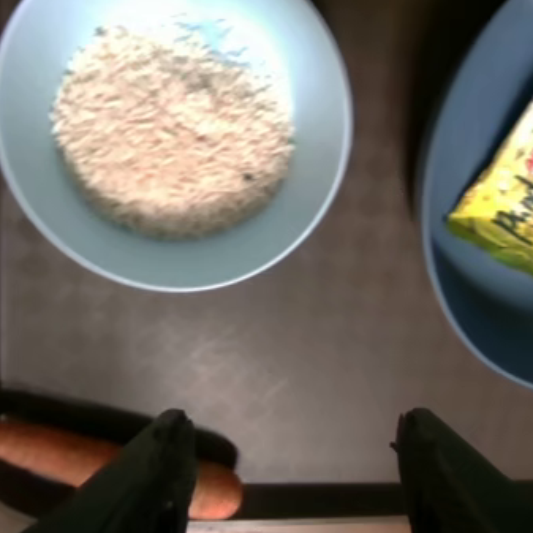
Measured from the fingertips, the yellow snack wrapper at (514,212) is 7.7 inches away.
